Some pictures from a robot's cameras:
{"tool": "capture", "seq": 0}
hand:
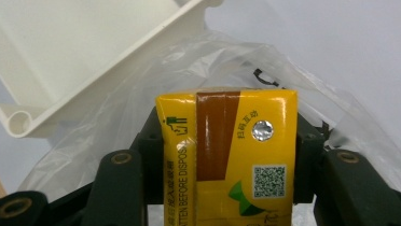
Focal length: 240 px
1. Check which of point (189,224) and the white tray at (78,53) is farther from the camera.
Between point (189,224) and the white tray at (78,53), the greater distance from the camera belongs to the white tray at (78,53).
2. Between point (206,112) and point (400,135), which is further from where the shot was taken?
Seen from the camera, of point (400,135) and point (206,112) the further one is point (400,135).
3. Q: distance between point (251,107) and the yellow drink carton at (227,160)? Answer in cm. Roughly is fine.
A string stretched from point (251,107) to the yellow drink carton at (227,160) would measure 2 centimeters.
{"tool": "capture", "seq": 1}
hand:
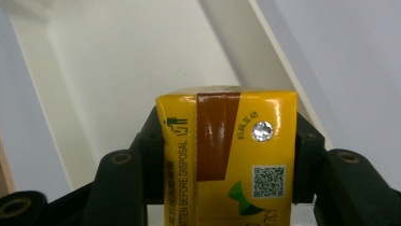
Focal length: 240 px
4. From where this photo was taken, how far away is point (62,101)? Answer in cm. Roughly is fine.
Point (62,101) sits 24 centimeters from the camera.
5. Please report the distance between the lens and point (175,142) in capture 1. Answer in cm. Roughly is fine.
Point (175,142) in capture 1 sits 8 centimeters from the camera.
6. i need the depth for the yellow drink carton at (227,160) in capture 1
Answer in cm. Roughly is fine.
From where the picture was taken, the yellow drink carton at (227,160) in capture 1 is about 7 centimeters away.
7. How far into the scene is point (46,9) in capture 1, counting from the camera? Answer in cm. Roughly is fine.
Along the camera's viewing axis, point (46,9) in capture 1 is 26 centimeters out.
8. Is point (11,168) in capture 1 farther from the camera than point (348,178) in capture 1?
yes
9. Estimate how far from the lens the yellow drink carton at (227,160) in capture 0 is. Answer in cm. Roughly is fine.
Relative to the camera, the yellow drink carton at (227,160) in capture 0 sits at a depth of 7 centimeters.
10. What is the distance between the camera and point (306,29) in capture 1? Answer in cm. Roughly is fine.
From where the picture was taken, point (306,29) in capture 1 is about 25 centimeters away.
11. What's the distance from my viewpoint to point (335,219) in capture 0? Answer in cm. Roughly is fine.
Relative to the camera, point (335,219) in capture 0 sits at a depth of 6 centimeters.
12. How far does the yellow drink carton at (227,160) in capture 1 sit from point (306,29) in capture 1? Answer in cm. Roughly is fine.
As the crow flies, point (306,29) in capture 1 to the yellow drink carton at (227,160) in capture 1 is 23 centimeters.
